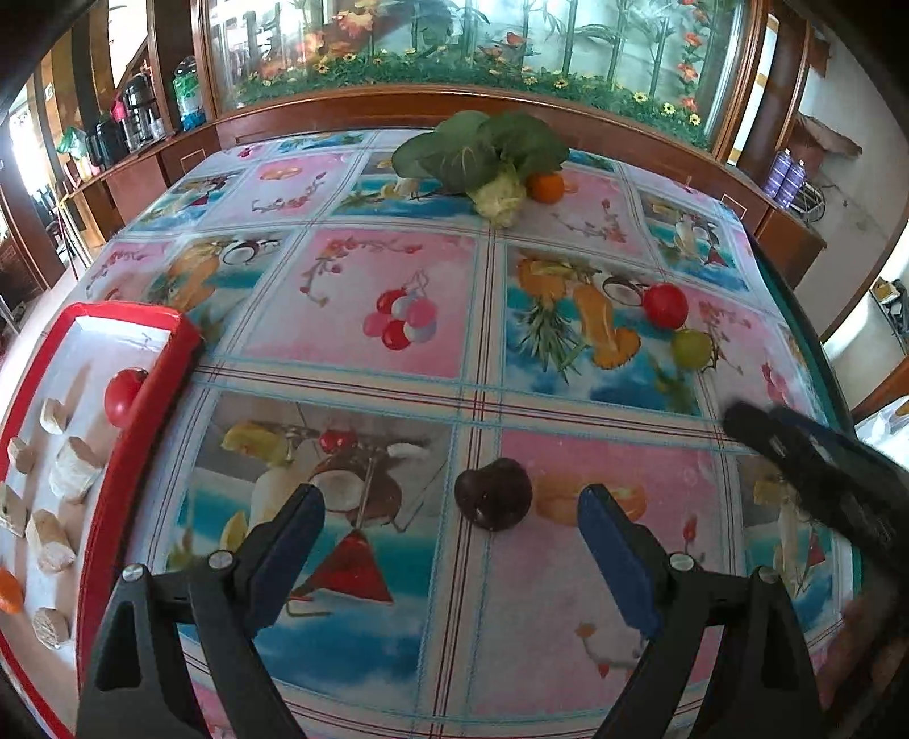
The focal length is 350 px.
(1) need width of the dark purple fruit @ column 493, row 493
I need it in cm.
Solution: 2.8 cm
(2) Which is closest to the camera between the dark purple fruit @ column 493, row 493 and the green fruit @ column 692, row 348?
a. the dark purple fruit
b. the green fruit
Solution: a
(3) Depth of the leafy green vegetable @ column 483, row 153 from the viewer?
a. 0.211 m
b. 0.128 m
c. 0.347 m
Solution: a
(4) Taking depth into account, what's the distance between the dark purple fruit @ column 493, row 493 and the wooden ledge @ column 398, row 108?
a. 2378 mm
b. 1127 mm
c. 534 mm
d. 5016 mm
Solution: b
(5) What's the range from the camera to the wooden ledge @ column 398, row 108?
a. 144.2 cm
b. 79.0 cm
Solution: b
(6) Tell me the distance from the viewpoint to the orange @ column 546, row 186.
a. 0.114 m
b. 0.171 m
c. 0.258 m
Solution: c
